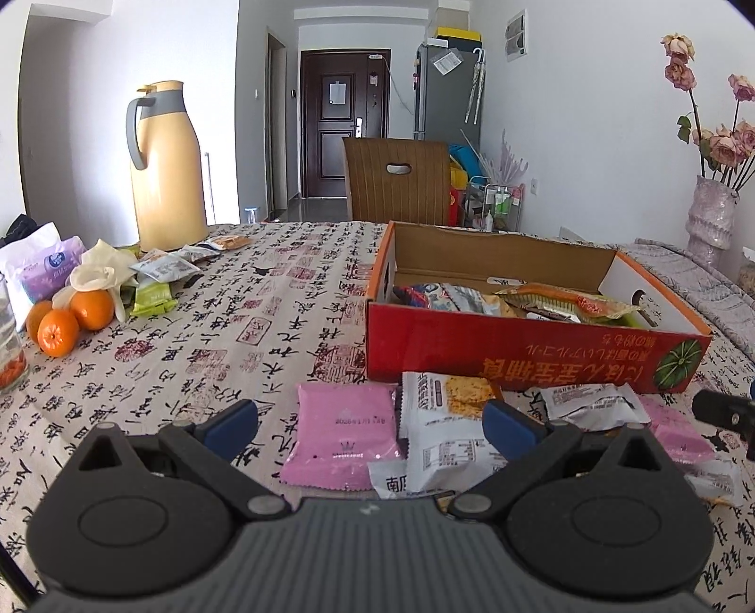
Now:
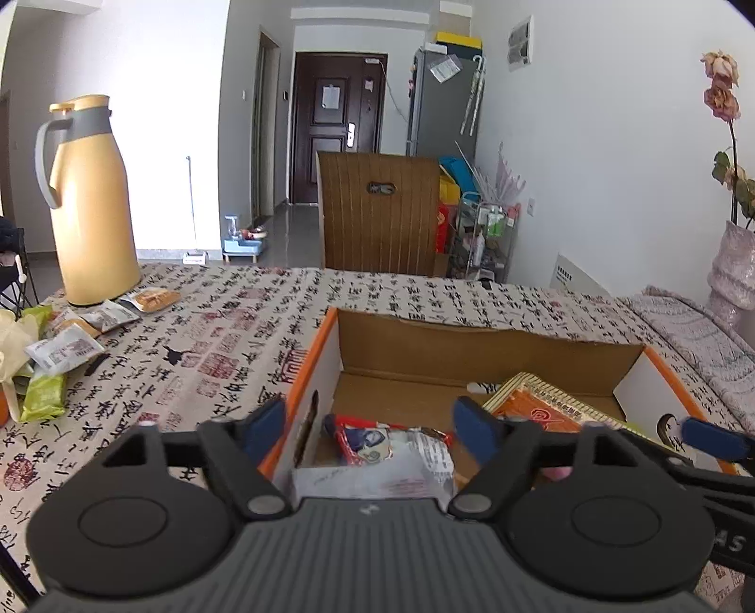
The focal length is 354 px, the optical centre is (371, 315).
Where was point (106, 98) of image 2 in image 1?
[180, 83]
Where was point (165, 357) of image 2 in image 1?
[255, 272]
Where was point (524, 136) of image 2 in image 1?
[525, 122]
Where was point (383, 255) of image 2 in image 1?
hidden
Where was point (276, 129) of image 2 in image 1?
[287, 126]
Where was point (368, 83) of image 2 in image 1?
[373, 78]
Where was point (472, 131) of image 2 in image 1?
[476, 119]
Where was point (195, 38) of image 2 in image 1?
[208, 41]
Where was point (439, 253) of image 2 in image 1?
hidden
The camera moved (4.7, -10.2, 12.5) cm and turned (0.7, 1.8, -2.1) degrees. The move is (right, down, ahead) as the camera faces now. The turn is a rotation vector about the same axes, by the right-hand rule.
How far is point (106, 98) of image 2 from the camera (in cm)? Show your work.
Match in image 1: (180, 83)
Lens distortion: too large to triangulate
Estimated depth ~ 32.6 cm
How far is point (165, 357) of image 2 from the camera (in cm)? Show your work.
Match in image 1: (255, 272)
Lens distortion: too large to triangulate
Estimated depth ~ 32.4 cm
